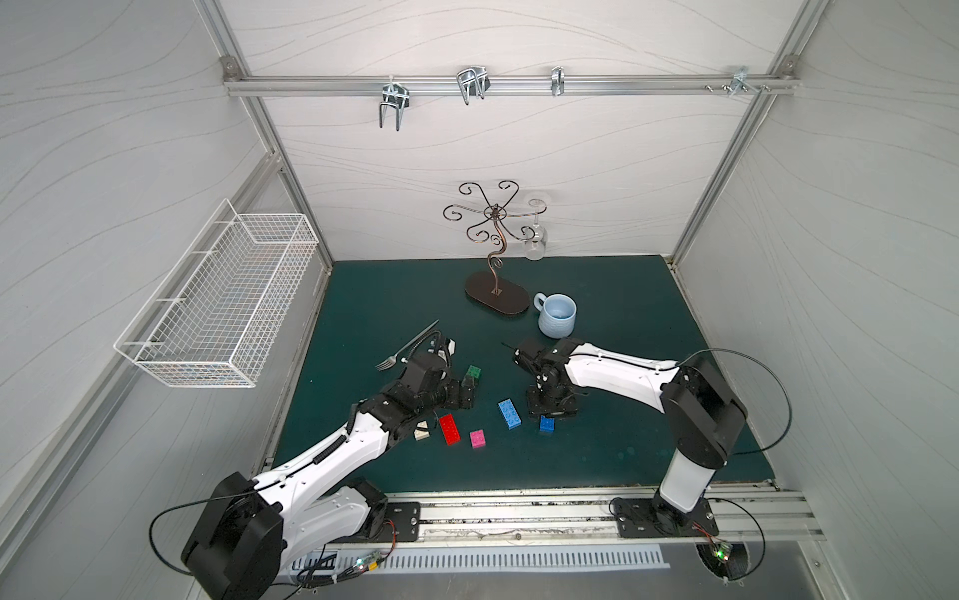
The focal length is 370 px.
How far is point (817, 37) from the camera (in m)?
0.75
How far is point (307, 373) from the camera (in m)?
0.98
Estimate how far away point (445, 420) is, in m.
0.87
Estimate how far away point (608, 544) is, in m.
0.74
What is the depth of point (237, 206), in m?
0.78
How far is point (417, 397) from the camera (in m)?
0.63
